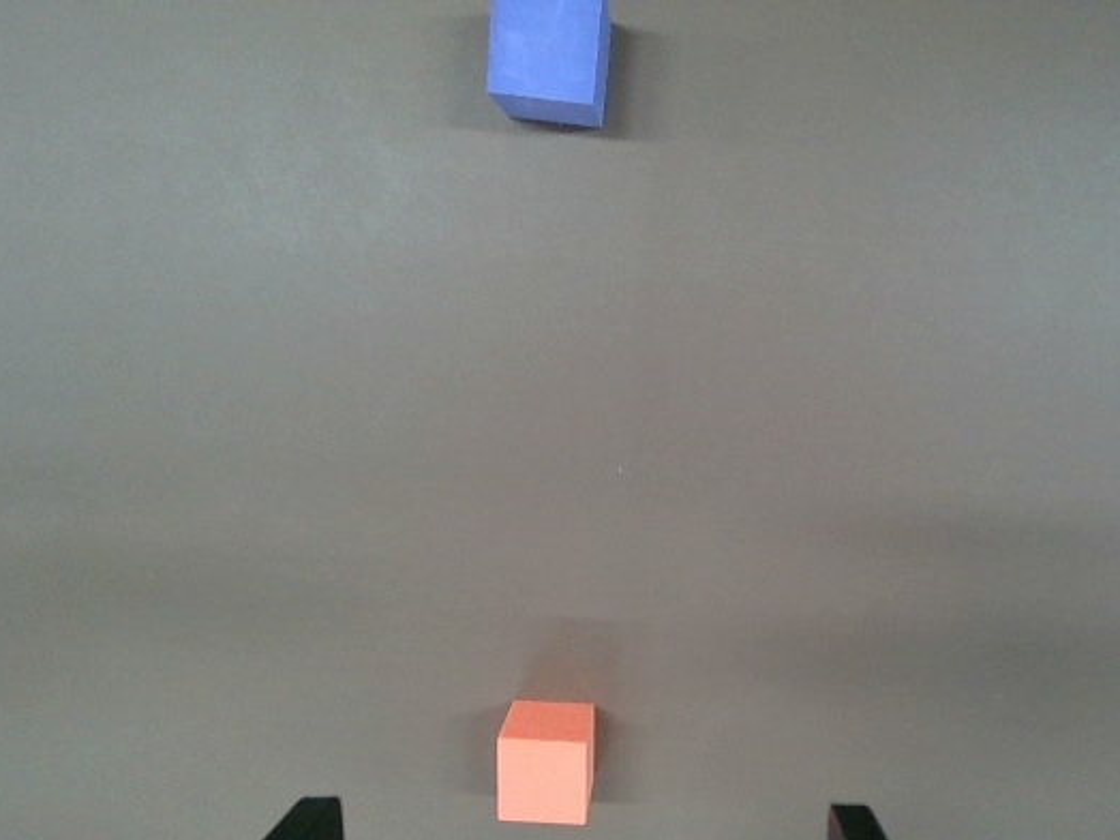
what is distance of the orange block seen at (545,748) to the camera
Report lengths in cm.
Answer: approx. 55.9 centimeters
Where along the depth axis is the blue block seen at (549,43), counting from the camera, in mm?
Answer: approx. 444 millimeters
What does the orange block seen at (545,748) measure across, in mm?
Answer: approx. 64 millimeters
